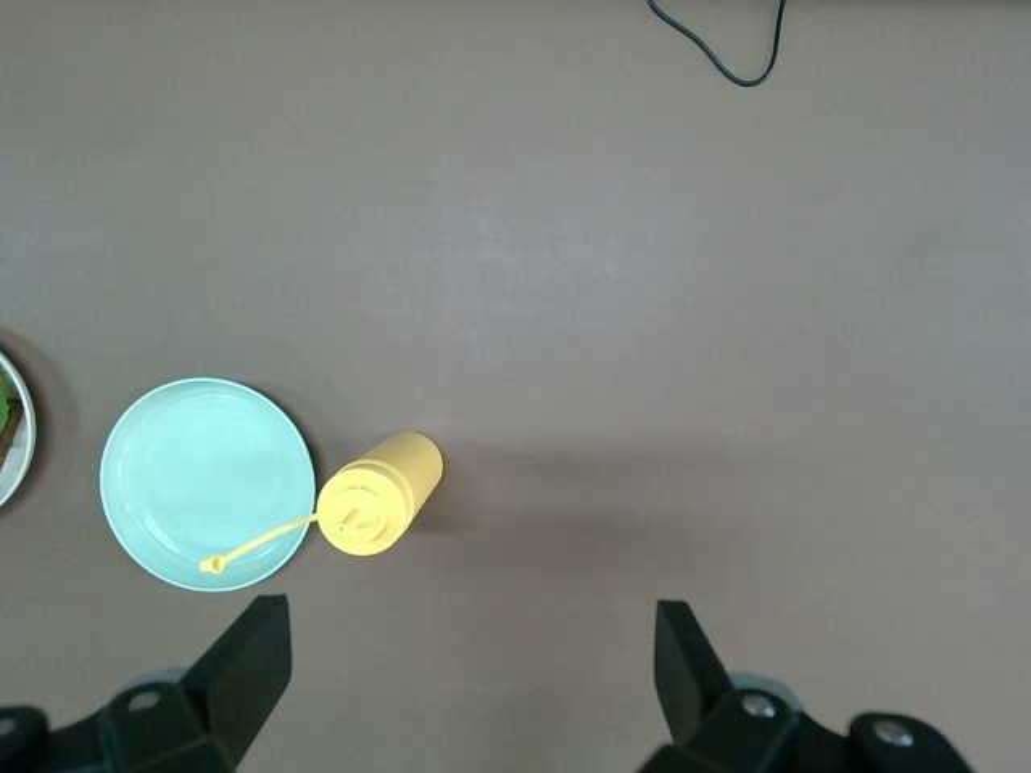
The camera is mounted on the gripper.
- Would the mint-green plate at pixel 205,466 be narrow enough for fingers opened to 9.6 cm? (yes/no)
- No
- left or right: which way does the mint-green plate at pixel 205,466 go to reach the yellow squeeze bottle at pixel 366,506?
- Right
